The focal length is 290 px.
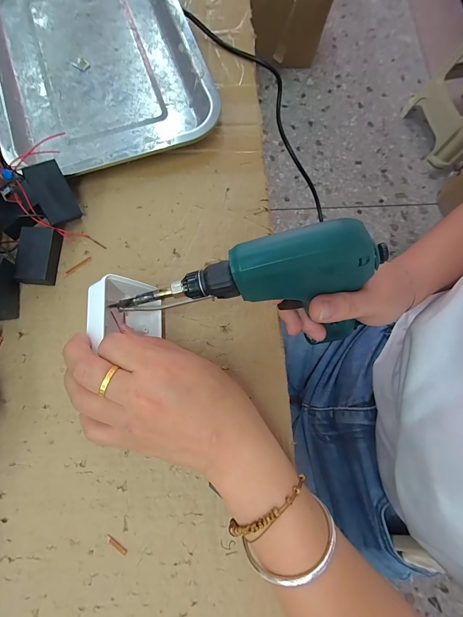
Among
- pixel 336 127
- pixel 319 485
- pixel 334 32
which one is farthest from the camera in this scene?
pixel 334 32

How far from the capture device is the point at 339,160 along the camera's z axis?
53.93 inches

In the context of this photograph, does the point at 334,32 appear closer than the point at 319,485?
No

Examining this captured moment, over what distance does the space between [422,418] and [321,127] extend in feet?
4.994

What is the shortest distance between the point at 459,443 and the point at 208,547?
0.607 ft

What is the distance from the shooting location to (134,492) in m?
0.207

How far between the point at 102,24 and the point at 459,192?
1.377 m

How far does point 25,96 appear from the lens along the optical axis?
11.53 inches

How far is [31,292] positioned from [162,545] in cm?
23.3

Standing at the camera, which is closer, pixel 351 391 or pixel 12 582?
pixel 12 582

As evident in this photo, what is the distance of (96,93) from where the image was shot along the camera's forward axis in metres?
0.300

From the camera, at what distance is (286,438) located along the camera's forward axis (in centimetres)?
23.1

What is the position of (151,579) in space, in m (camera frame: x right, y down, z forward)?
(-0.060, 0.197, 0.193)

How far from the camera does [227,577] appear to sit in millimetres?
199

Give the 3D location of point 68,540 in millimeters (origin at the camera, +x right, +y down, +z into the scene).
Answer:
(-124, 173, 192)

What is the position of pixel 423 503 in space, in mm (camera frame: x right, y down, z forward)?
(133, 140, 213)

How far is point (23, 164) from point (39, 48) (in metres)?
0.163

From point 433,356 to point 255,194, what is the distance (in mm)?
202

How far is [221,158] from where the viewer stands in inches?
11.69

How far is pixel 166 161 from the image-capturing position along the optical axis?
28.9cm

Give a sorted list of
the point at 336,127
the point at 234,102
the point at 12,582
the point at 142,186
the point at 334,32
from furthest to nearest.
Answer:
the point at 334,32
the point at 336,127
the point at 234,102
the point at 142,186
the point at 12,582

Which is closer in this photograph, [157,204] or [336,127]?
[157,204]

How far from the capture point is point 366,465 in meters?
0.319
